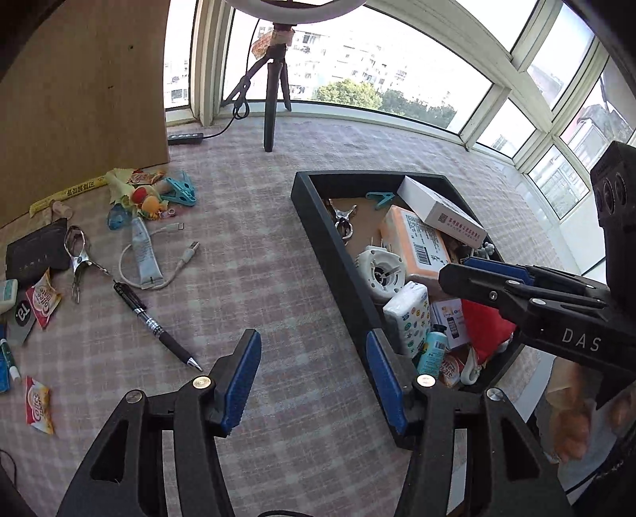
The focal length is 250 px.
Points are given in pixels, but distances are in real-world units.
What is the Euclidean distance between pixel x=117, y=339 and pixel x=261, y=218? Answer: approximately 8.9 in
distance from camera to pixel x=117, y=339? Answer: approximately 7.2 in
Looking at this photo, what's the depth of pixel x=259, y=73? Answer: approximately 14.5 in
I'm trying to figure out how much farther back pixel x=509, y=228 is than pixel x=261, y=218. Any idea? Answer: approximately 8.4 in
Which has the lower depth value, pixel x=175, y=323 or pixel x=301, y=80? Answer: pixel x=175, y=323
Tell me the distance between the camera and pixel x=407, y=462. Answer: approximately 7.6 in
